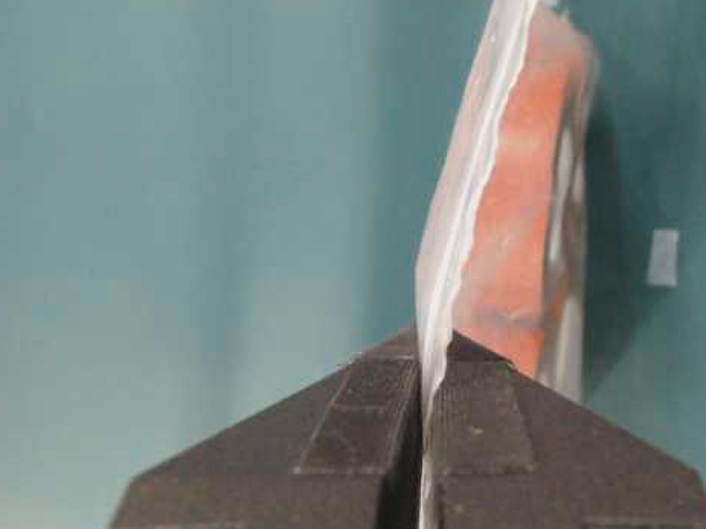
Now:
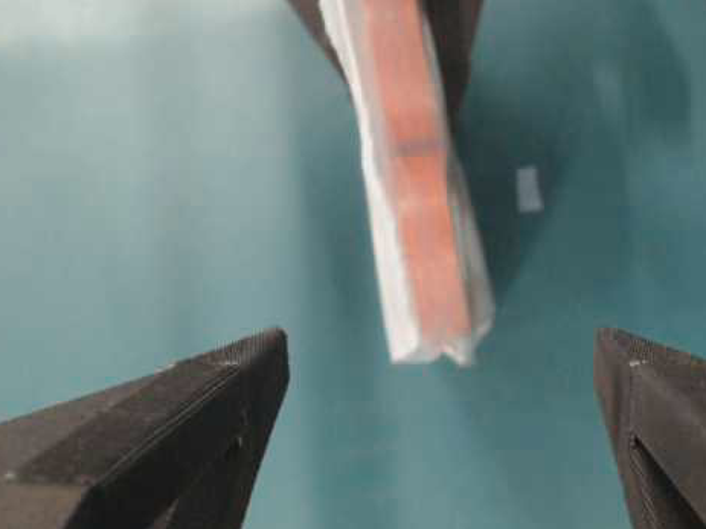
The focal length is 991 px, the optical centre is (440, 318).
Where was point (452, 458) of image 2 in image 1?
out of view
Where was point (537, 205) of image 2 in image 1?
[670, 280]
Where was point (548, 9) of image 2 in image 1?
out of view
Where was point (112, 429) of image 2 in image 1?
on the gripper
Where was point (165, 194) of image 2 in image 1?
[216, 177]
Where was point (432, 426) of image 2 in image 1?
hidden
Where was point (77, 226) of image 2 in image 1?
[109, 197]
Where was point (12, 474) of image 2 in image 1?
on the gripper
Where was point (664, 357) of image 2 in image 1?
on the gripper
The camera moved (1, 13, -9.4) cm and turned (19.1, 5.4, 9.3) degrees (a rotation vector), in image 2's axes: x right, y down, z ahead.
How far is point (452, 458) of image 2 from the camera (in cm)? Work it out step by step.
Same point in image 1: out of view, so can't triangulate
Depth: about 39.5 cm
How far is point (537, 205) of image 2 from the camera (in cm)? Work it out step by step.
Same point in image 1: (670, 280)
Lens distortion: small
With the camera's turn undone = (670, 280) rotated by (-19.1, -5.4, -9.3) degrees = (598, 585)
Shift in y = 585 - 205 = 380 px
Pixels from centre = 585 - 318 = 267 px
Depth = (focal length * move down - pixels from centre * move ahead) / shift = (991 * 13 - 267 * (-9.4)) / 380 = (12883 - (-2509.8)) / 380 = 15392.8 / 380 = 40.5 cm
